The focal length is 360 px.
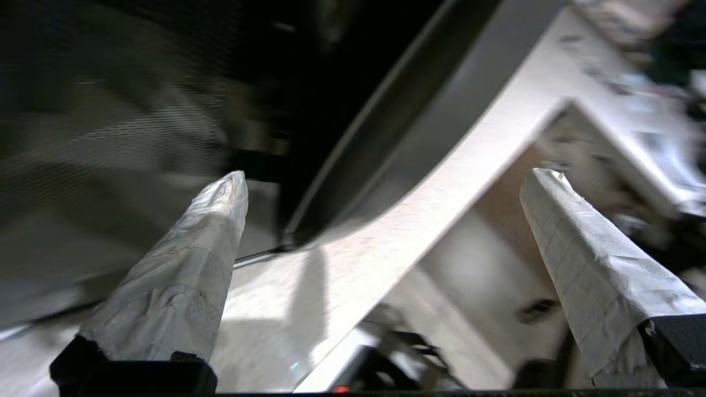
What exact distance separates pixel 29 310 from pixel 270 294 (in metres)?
0.13

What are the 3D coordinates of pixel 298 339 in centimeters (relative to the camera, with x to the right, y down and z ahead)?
(-3.9, 9.5, 24.8)

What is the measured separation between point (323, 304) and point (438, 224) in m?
0.16

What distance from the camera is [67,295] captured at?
0.20 metres

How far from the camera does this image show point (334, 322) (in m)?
0.27

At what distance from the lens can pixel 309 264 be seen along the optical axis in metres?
0.28

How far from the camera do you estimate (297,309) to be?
259 millimetres

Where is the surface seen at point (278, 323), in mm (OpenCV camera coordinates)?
(-53, 84, 247)

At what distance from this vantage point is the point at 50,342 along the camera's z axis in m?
0.19

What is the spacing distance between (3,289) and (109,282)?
4.7 cm

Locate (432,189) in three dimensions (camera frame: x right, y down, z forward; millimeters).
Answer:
(86, -16, 395)

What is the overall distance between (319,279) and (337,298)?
0.02 metres

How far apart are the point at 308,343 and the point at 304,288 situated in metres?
0.04

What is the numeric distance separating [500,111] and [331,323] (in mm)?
434

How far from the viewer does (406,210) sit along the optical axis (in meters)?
0.36

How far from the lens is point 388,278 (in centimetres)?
31.0

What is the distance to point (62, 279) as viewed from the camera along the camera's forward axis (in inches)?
7.92

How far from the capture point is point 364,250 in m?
0.31
